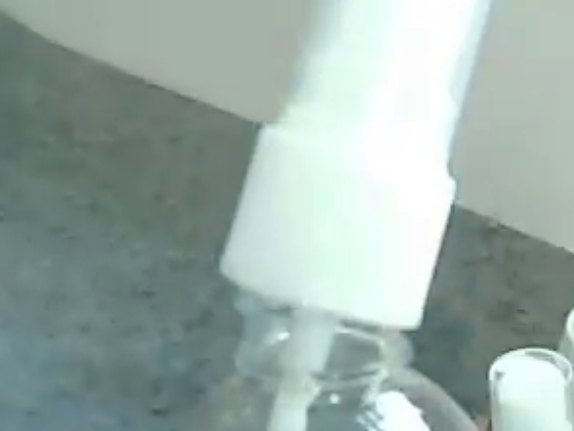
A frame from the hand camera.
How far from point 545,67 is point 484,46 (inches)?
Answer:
It's about 1.3 in.
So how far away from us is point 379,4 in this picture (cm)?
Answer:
It's roughly 9.7 cm from the lens.
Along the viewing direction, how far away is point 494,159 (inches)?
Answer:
It's about 18.2 in away.
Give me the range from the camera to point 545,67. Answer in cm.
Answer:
Roughly 42.2 cm.
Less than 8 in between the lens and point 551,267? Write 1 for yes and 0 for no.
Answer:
0
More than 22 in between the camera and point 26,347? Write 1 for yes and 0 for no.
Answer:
0
